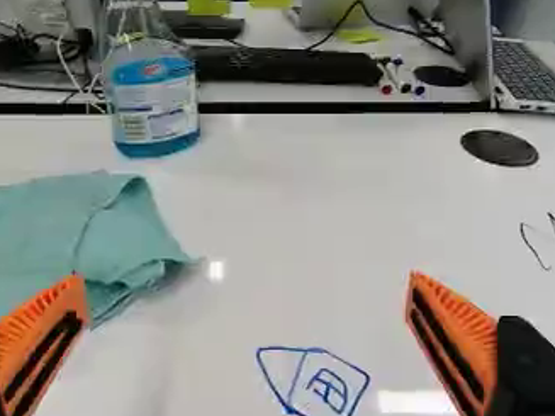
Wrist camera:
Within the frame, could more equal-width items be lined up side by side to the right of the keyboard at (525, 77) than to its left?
No.
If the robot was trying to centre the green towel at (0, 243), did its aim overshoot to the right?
Yes.
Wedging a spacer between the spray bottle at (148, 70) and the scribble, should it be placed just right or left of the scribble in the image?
Left.
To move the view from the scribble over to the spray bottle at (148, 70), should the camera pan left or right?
Left.
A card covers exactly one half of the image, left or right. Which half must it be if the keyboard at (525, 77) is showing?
Left.
